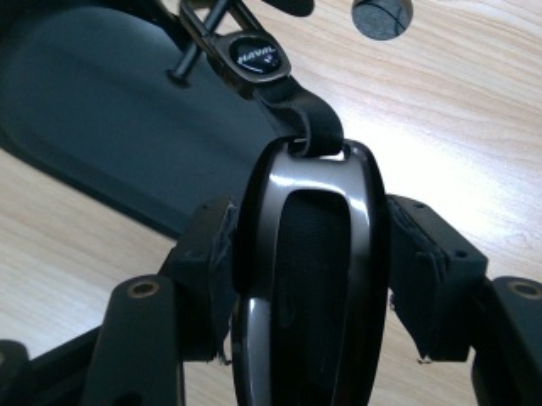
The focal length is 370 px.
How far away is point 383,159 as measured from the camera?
0.294 meters

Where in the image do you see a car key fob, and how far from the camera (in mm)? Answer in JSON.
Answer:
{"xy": [309, 254], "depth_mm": 92}

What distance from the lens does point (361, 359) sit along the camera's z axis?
3.60 inches

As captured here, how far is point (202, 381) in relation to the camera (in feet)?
0.978

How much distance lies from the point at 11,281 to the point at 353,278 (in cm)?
33.5

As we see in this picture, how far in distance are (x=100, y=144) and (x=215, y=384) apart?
0.725 feet

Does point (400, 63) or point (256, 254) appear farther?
point (400, 63)

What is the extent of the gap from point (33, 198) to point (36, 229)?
0.086 feet

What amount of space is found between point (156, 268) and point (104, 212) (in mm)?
65

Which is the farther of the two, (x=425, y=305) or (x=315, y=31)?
(x=315, y=31)

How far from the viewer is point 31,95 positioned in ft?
1.050

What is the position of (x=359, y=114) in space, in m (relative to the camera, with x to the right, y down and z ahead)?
(0.072, -0.072, 0.297)

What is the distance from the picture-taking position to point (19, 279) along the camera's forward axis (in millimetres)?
315

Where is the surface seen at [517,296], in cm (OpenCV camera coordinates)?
(4.4, 1.7, 6.5)

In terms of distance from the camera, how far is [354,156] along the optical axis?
0.314 ft

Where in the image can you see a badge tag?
(258, 58)

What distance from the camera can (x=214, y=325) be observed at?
76mm

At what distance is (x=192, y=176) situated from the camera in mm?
305

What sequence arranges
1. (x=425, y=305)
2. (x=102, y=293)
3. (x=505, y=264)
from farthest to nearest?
(x=102, y=293)
(x=505, y=264)
(x=425, y=305)
